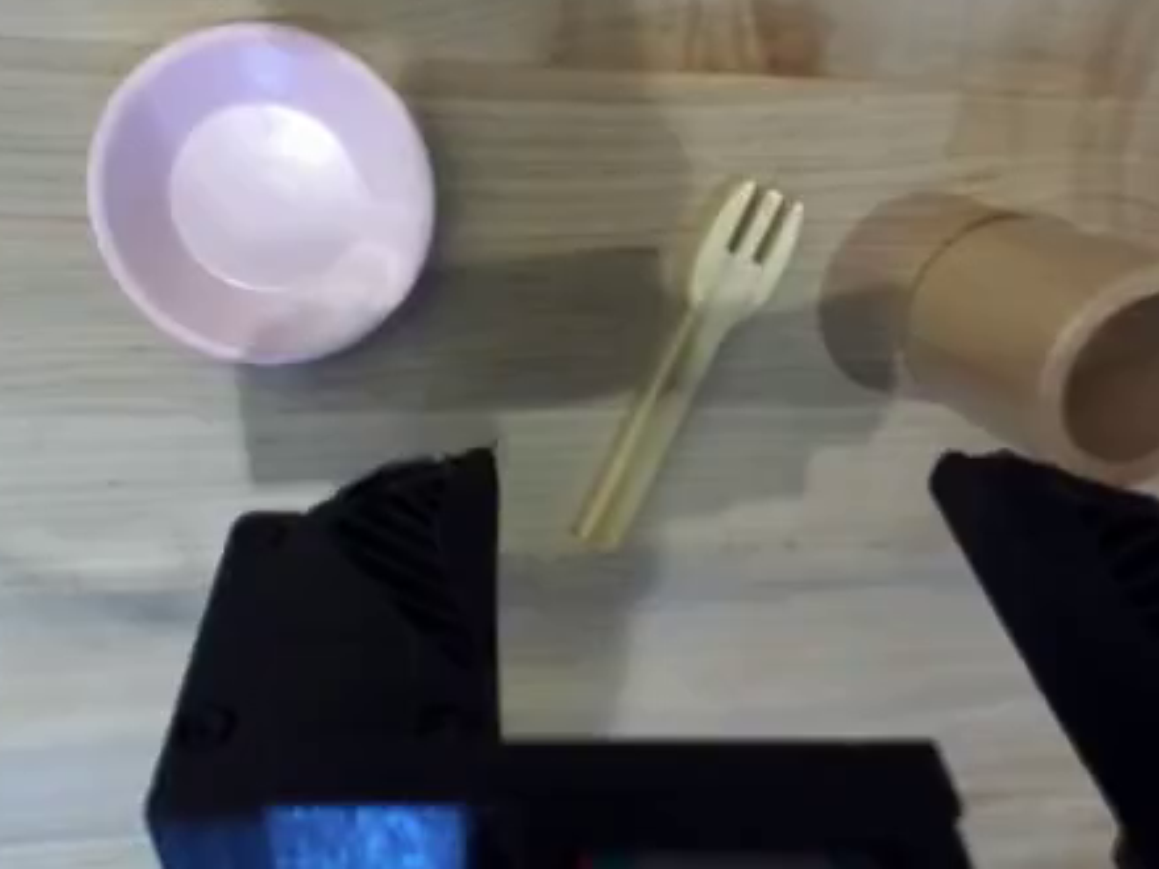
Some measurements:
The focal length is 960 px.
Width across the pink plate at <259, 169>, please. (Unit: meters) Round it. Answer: 0.08 m
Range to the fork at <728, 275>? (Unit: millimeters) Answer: 266 mm
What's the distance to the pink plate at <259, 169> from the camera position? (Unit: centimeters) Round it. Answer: 23 cm
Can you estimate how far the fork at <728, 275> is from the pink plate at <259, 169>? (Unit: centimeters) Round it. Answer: 13 cm
